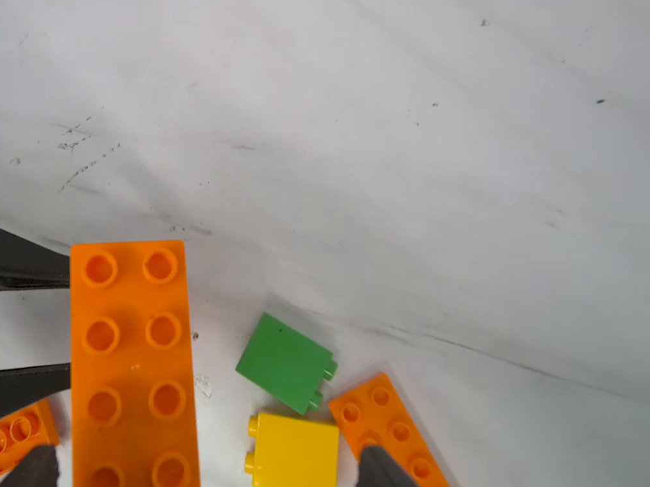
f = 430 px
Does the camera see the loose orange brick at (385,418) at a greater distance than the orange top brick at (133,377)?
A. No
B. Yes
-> B.
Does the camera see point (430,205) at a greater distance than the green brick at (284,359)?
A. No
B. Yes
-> B.
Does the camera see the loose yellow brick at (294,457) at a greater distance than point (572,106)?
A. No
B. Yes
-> A.
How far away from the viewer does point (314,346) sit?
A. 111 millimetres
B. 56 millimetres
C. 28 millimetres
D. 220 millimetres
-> D.
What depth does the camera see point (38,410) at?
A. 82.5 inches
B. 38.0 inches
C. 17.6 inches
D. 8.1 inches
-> D.
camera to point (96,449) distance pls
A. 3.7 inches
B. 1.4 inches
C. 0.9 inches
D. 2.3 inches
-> A.
